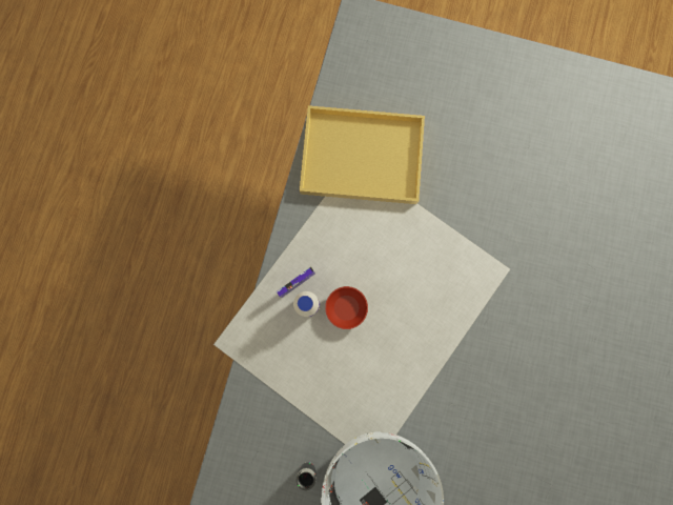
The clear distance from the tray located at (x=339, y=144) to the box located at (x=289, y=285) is 0.159 m.
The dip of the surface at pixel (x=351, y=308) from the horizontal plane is 0 deg.
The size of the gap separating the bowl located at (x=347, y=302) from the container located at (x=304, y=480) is 0.271 m.
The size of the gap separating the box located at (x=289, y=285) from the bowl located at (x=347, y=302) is 0.052 m.
